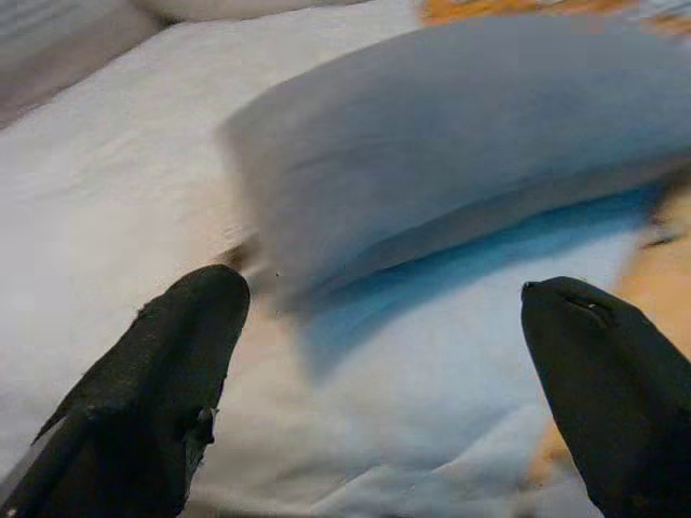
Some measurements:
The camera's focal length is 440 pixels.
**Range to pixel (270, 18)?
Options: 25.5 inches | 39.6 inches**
39.6 inches

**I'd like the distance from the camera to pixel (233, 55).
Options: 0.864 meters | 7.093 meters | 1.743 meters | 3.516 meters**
0.864 meters

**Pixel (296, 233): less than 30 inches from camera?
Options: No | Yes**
Yes

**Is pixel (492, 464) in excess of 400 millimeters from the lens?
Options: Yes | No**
No

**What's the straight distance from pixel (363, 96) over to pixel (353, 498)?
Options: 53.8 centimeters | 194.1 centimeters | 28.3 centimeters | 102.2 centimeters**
28.3 centimeters

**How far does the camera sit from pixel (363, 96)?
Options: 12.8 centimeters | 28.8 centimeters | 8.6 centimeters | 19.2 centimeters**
28.8 centimeters

